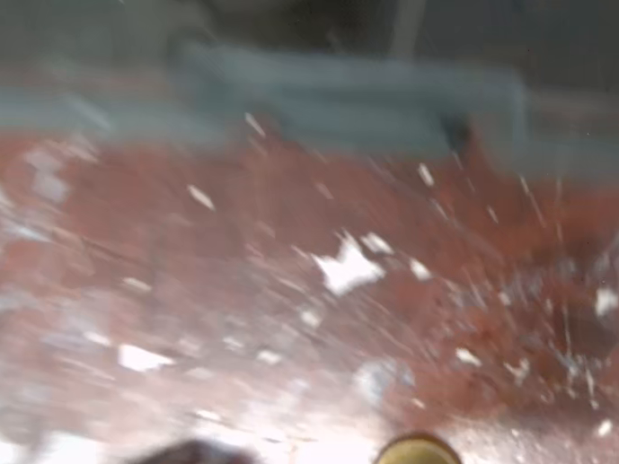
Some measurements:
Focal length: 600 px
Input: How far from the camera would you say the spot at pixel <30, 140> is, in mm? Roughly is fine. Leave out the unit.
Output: 139
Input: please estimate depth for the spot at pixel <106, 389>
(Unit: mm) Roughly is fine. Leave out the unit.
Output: 146
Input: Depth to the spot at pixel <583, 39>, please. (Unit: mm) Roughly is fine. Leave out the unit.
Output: 102
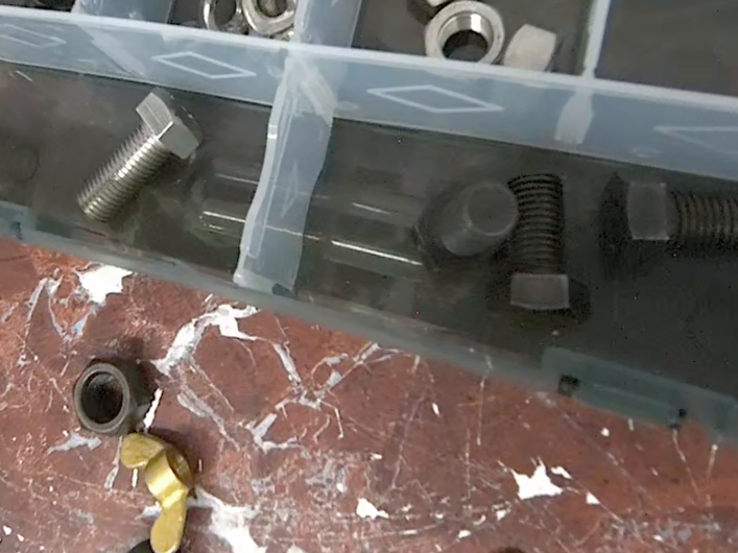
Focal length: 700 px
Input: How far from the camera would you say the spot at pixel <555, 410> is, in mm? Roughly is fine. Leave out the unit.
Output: 229
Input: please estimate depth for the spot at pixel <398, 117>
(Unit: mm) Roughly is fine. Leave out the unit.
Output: 227
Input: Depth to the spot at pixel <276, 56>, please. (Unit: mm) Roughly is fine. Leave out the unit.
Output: 191
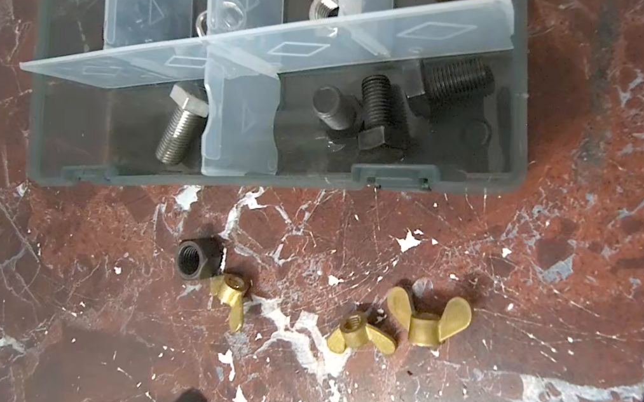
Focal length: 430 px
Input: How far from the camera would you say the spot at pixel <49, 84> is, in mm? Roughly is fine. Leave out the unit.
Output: 313
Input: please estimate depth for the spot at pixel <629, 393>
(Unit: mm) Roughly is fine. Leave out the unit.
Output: 172
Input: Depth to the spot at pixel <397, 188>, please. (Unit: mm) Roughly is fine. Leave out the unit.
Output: 186
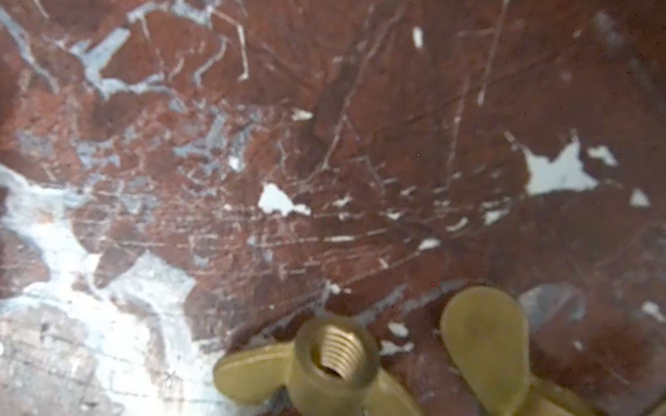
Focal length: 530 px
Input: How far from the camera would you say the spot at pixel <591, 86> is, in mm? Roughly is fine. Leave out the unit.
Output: 96
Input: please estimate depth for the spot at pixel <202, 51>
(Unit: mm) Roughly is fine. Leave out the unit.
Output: 94
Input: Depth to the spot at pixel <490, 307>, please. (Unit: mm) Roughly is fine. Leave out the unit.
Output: 96
